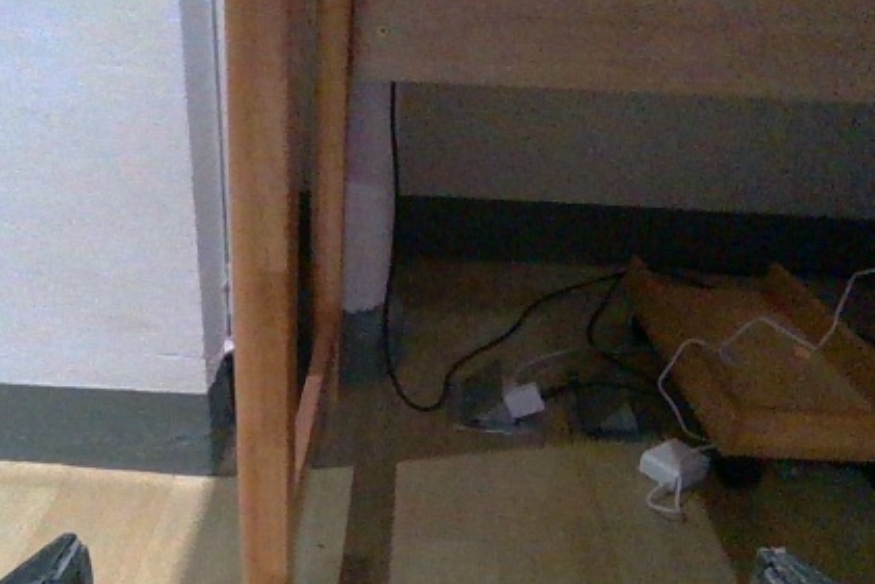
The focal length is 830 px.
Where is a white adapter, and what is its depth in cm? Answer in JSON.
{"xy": [670, 464], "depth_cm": 95.2}
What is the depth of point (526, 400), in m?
1.07
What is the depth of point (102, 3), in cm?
69.8
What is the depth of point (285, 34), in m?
0.45
